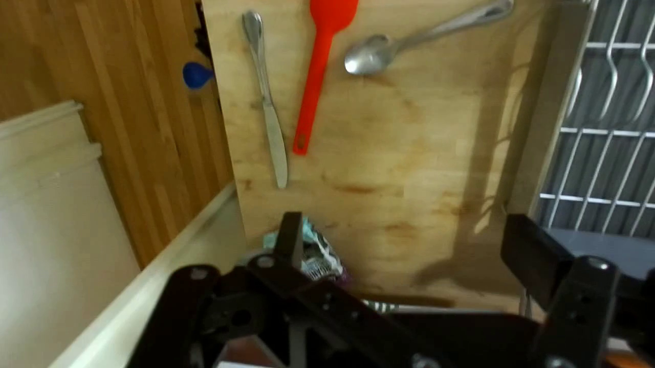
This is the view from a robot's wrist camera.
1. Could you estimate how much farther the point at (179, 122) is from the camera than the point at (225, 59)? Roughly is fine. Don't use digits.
One thousand one hundred seven millimetres.
